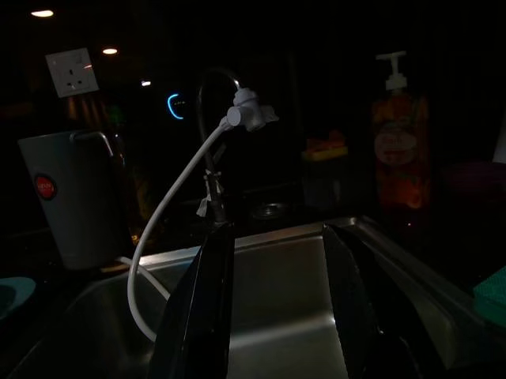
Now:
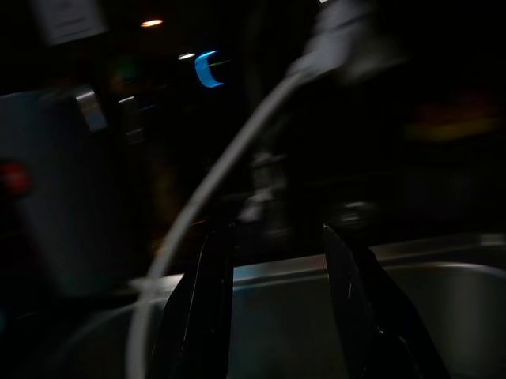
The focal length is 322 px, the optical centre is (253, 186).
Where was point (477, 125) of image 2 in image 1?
[337, 151]
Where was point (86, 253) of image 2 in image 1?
[89, 238]
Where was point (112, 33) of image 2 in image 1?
[104, 90]
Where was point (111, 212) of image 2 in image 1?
[106, 210]
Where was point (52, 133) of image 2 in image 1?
[72, 158]
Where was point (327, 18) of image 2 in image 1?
[236, 98]
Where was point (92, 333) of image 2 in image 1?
[93, 293]
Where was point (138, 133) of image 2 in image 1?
[124, 158]
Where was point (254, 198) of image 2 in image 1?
[205, 200]
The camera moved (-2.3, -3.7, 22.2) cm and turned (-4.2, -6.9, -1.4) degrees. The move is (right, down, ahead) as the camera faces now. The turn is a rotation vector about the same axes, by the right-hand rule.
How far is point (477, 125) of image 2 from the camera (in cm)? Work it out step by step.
In image 1: (337, 151)
Lens distortion: small
Without the rotation = (337, 151) rotated by (4.2, 6.9, 1.4) degrees = (382, 128)
Parallax in x = 382 - 477 = -95 px
Pixels from centre = 382 - 253 = 129 px
Depth = (focal length * move right - pixels from centre * move ahead) / parallax = (322 * (-2.3) - 129 * 22.2) / (-95) = (-740.6 - 2863.8) / (-95) = -3604.4 / (-95) = 37.9 cm
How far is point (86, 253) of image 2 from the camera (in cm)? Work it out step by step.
In image 1: (89, 238)
Lens distortion: small
Without the rotation = (89, 238) rotated by (4.2, 6.9, 1.4) degrees = (136, 209)
Parallax in x = 136 - 86 = 50 px
Pixels from centre = 136 - 253 = -117 px
Depth = (focal length * move right - pixels from centre * move ahead) / parallax = (322 * (-2.3) - (-117) * 22.2) / 50 = (-740.6 - (-2597.4)) / 50 = 1856.8 / 50 = 37.1 cm
